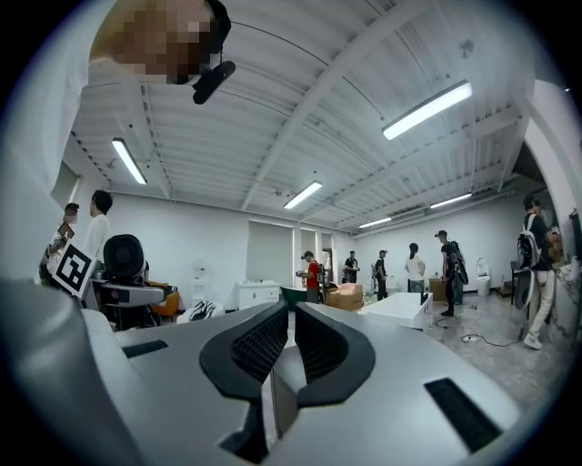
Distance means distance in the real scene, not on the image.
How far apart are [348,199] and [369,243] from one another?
252.8 cm

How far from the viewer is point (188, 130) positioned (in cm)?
132.5

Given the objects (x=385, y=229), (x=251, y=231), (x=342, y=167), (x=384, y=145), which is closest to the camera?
(x=384, y=145)

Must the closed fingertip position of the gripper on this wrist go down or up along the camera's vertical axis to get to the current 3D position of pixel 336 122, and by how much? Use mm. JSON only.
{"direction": "up", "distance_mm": 1443}

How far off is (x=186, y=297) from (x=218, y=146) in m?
3.13

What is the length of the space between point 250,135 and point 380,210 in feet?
13.03

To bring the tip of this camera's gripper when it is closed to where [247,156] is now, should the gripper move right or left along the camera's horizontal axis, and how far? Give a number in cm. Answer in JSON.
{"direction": "left", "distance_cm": 71.3}

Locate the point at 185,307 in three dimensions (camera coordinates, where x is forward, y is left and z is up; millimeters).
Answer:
(2397, 2438, -1675)

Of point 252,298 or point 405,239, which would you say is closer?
point 252,298

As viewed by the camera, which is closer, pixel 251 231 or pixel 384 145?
pixel 384 145

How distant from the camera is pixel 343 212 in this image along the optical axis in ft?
13.64

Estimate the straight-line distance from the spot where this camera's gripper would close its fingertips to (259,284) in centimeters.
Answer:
320.8

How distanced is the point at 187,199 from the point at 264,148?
232.2 centimetres

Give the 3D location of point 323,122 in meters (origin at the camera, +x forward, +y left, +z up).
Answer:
(1.411, -0.380, 1.382)

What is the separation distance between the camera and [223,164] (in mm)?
2079

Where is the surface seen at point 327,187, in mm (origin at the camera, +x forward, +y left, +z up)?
(2856, -766, 1011)

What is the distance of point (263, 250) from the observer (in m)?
3.71

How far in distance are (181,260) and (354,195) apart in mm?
4171

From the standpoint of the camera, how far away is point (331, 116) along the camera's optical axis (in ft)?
4.36

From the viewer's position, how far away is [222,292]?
289.8 centimetres

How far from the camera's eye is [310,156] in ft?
6.57

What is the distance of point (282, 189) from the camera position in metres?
2.97

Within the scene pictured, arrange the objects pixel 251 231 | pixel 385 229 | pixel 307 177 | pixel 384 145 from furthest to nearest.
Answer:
1. pixel 385 229
2. pixel 251 231
3. pixel 307 177
4. pixel 384 145

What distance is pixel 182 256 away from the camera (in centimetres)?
263.6

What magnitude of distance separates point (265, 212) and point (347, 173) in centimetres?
230.3

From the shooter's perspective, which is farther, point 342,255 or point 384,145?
point 342,255

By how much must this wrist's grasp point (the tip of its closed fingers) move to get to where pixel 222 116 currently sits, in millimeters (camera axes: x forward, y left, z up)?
(1140, 847, 1475)
